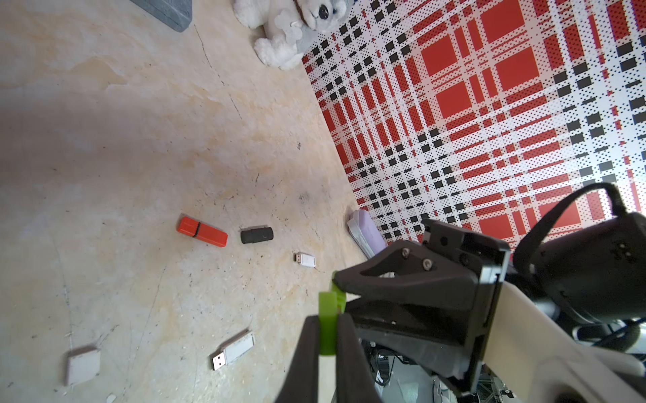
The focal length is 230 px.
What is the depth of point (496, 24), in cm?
54.1
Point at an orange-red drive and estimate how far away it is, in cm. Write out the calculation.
Pixel: (193, 228)
Endpoints: (180, 223), (226, 241)
Size in the image = √((226 - 180)² + (241 - 223)²) = 49 px
Real size ≈ 5.5 cm
Depth = focal length · real size / size in the image = 230 · 5.5 / 49 = 25.8 cm
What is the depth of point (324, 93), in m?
0.747
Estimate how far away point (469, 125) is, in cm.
61.5
